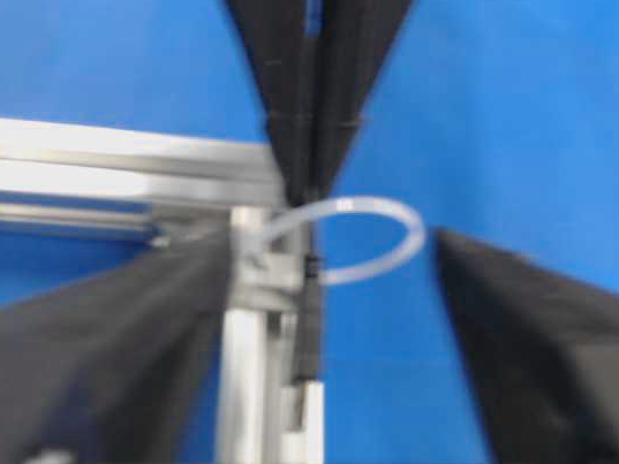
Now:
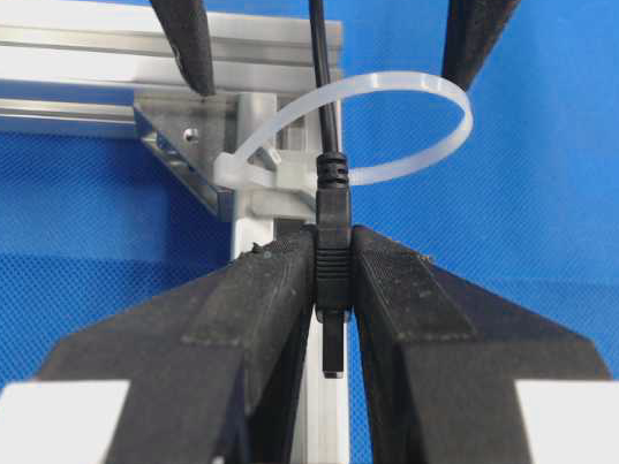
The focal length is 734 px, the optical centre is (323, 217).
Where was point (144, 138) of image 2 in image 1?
[150, 241]
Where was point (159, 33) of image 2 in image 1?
[168, 155]
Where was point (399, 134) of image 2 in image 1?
[367, 240]
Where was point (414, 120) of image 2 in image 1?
[379, 228]
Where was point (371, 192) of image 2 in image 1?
[343, 289]
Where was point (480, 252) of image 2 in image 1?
[435, 342]
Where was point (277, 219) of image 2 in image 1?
[264, 310]
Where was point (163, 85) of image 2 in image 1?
[171, 198]
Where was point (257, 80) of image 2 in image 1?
[249, 194]
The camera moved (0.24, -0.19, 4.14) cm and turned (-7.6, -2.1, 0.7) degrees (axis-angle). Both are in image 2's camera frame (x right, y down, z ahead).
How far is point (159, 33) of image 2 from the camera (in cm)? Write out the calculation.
Same point in image 1: (168, 155)
Lens distortion: small
Without the rotation = (168, 155) rotated by (7.6, 2.1, -0.7) degrees = (192, 58)
Disparity in x = 192 - 159 = 33 px
Pixels from centre = 192 - 323 = -131 px
Depth = (focal length * move right - pixels from centre * move ahead) / disparity = (734 * 0.24 - (-131) * 4.14) / 33 = (176.16 - (-542.34)) / 33 = 718.5 / 33 = 21.8 cm
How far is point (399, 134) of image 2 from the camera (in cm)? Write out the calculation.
Same point in image 1: (367, 240)
Lens distortion: small
Without the rotation = (367, 240) rotated by (7.6, 2.1, -0.7) degrees = (394, 142)
Disparity in y = 142 - 134 = 8 px, too small to triangulate
Depth by eye: about 24.2 cm
